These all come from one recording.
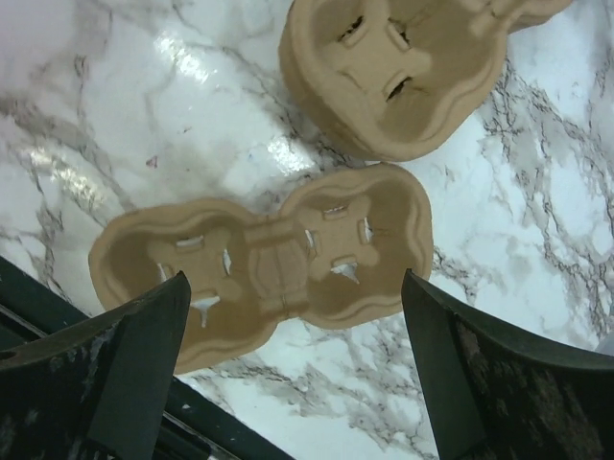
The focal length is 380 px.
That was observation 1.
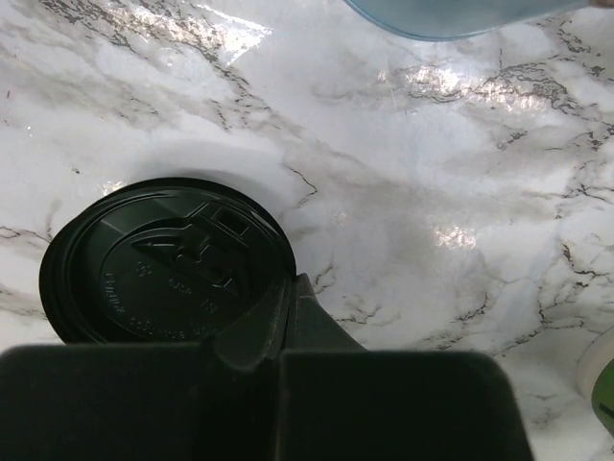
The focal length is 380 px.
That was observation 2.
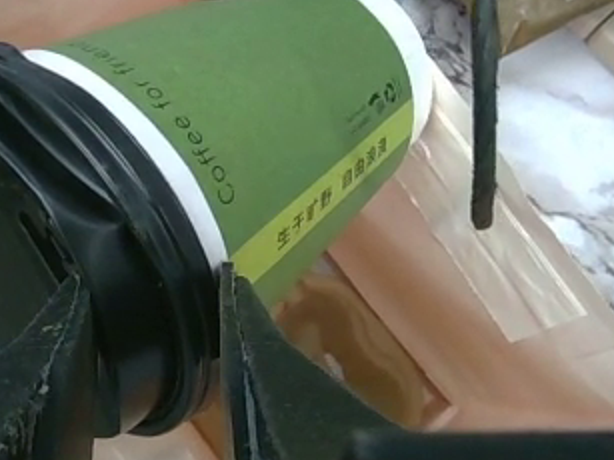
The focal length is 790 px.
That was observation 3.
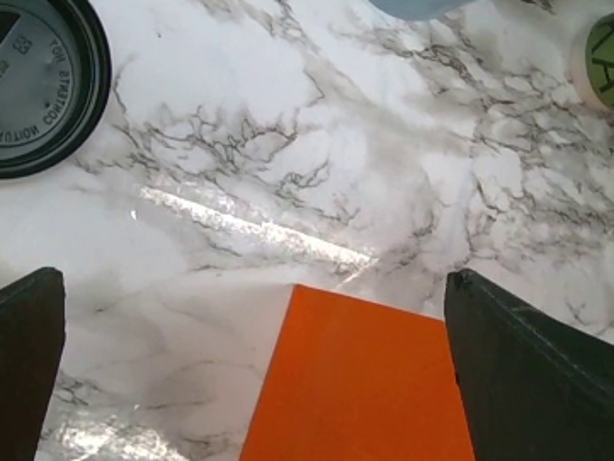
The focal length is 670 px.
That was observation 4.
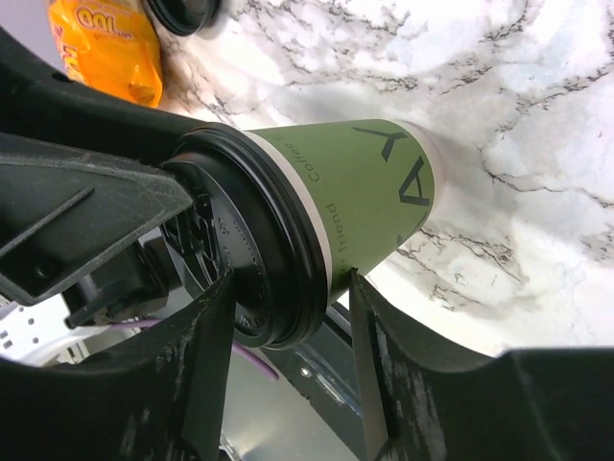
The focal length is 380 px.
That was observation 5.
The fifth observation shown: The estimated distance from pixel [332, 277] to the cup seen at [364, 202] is 0.031 m.
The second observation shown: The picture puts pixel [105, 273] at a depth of 0.153 m.
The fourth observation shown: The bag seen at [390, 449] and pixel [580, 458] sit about 0.174 m from each other.
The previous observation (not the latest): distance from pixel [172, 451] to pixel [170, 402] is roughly 0.023 m
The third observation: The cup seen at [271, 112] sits 0.163 m from the camera.
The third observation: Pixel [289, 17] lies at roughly 0.184 m from the camera.
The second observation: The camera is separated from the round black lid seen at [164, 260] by 0.155 m.
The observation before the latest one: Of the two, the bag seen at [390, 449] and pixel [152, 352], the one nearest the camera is the bag seen at [390, 449].
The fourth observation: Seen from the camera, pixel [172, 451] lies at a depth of 0.317 m.
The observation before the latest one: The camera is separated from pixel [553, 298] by 0.445 m.
